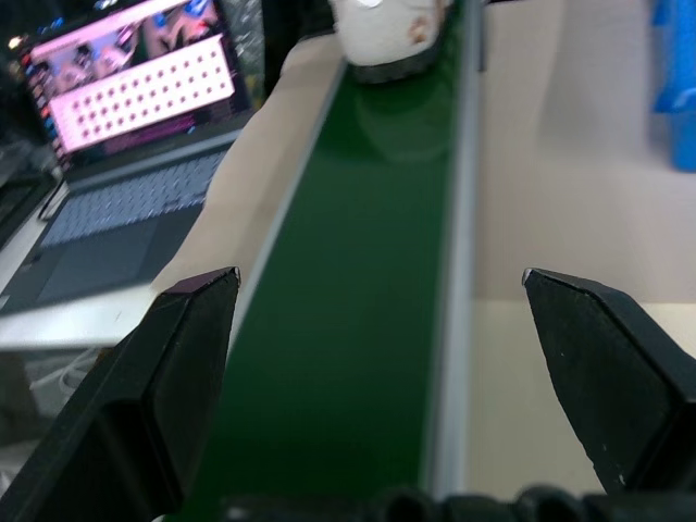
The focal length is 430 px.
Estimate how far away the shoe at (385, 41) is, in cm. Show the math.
True size ≈ 6.2 cm
Edges: (340, 41), (440, 41)
Size in the image = 440 - 340 = 100 px
Depth = focal length * true size / size in the image = 430 * 6.2 / 100 = 26.7 cm
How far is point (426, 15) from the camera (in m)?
0.249
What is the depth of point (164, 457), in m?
0.064
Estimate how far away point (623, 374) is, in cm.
6.9
